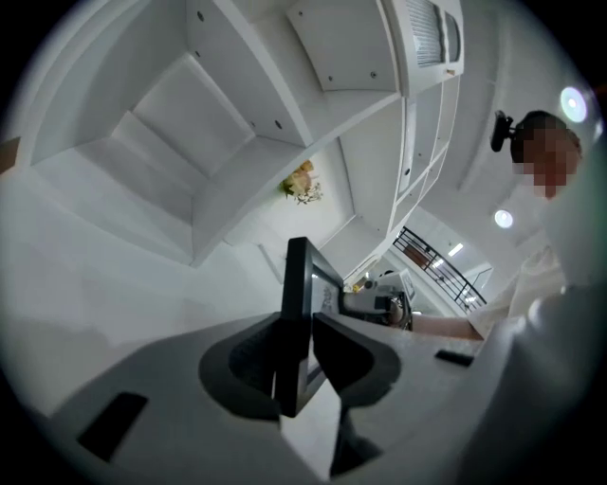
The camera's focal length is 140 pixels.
Point column 393, row 209 and point column 377, row 155: distance? [cm] Answer: 24.8 cm
Please report the distance between the lens and point column 335, row 201. [cm] Answer: 68.0 cm
From this vantage point, how far off is point column 377, row 155? [cm] Answer: 38.0 cm
Compared with point column 347, row 307, is point column 302, row 251 farther from the camera? Answer: no
